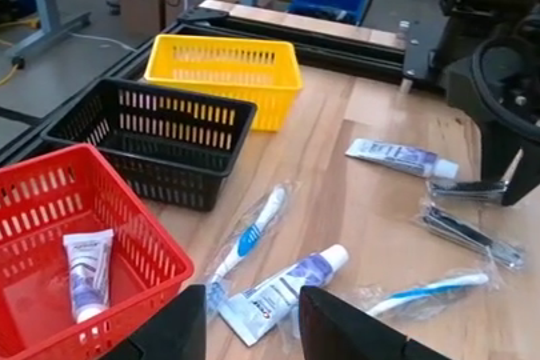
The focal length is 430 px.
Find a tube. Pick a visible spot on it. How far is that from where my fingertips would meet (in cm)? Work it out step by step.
Where the fingertips would meet: pixel (255, 309), depth ≈ 11.0 cm
Tube: pixel (408, 160), depth ≈ 41.0 cm
Forward = object depth − fingertip depth = 41.0 − 11.0 = 30.0 cm
Right of the fingertips ≈ 17.4 cm
Down from the fingertips ≈ -8.8 cm
Distance = √(forward² + right² + down²) = √(30.0² + 17.4² + (-8.8)²) = 35.8 cm
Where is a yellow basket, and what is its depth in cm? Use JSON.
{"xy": [246, 70], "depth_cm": 50.3}
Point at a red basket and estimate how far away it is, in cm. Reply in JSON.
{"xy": [8, 211], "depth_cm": 30.9}
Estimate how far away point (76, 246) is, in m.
0.30
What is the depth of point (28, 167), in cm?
30.4
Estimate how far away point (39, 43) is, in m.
2.49
